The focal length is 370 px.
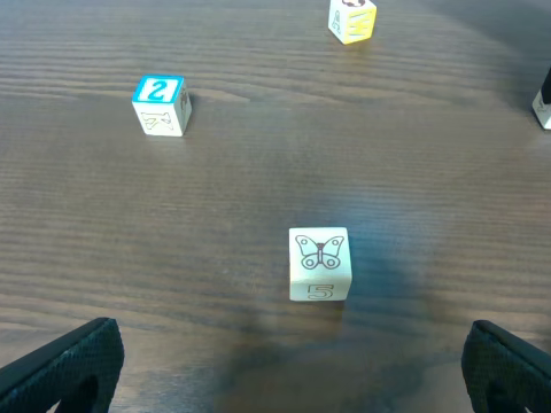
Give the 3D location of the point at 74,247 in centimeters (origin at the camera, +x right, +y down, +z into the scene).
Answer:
(-12.1, 2.5, 22.8)

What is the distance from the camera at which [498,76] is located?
30.6cm

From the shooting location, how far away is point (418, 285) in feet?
0.676

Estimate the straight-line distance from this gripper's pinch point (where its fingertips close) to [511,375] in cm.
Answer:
5.0

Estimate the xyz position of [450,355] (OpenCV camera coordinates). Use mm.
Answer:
(89, 76, 185)

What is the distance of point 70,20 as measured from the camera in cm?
37.3

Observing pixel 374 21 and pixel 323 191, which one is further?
pixel 374 21

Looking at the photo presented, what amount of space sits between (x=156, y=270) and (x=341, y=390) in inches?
4.72

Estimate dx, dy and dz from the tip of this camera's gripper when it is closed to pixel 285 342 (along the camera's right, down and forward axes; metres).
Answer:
(0.002, 0.036, 0.097)

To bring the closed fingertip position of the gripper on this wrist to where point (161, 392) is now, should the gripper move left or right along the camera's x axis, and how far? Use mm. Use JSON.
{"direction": "left", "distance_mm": 58}

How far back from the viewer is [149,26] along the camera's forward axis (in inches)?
14.24

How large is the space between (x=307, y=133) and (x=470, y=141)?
0.390 feet

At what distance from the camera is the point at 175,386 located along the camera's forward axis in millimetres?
182

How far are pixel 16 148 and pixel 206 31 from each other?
0.191m

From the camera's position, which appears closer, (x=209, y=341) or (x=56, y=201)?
(x=209, y=341)

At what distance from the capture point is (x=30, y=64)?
333 mm

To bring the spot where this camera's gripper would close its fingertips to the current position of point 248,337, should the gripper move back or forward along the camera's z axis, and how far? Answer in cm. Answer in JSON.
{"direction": "forward", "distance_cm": 9.9}

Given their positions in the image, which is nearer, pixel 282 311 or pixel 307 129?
pixel 282 311

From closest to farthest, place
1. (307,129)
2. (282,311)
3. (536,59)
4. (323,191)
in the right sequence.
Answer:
(282,311), (323,191), (307,129), (536,59)

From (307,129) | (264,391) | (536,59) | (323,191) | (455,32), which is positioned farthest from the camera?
(455,32)

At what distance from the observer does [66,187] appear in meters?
0.254

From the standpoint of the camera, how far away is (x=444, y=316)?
0.642 ft

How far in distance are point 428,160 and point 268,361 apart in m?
0.172

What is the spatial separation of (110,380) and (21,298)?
0.156 meters

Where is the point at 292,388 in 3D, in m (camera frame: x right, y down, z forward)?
(0.008, 0.088, 0.179)

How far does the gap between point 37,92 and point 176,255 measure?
0.204m

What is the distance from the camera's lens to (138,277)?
21.6 centimetres
